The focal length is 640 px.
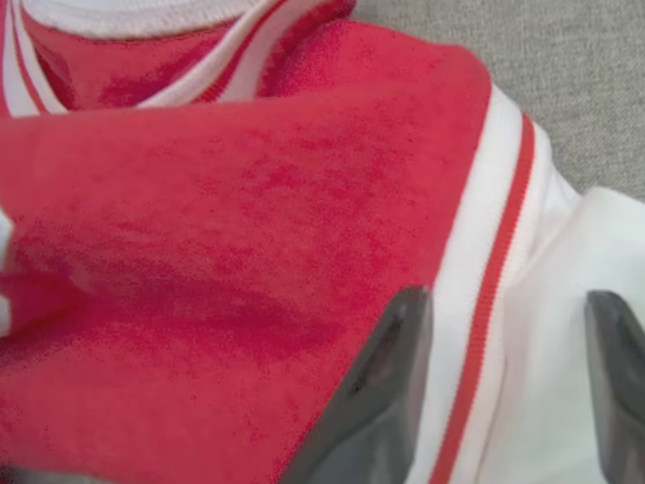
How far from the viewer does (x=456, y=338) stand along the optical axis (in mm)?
117

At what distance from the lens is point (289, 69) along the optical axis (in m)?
0.158

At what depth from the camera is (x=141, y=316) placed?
141 millimetres

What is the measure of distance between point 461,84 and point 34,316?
0.325 feet

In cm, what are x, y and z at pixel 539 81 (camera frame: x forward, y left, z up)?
(15.3, -5.4, 4.1)

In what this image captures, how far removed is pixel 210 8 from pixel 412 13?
56 millimetres

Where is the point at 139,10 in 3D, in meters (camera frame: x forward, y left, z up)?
(0.155, 0.039, 0.052)

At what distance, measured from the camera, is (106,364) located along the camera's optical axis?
0.147 metres

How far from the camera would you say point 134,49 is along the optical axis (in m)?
0.157

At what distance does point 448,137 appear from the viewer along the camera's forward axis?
121 mm

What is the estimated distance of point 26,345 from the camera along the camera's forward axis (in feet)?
0.508

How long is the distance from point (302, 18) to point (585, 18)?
72 millimetres

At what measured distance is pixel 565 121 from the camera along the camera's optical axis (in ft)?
0.481

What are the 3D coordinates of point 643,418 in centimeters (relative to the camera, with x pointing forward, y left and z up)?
(7.2, -3.9, -2.2)

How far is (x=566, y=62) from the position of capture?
15.2 centimetres
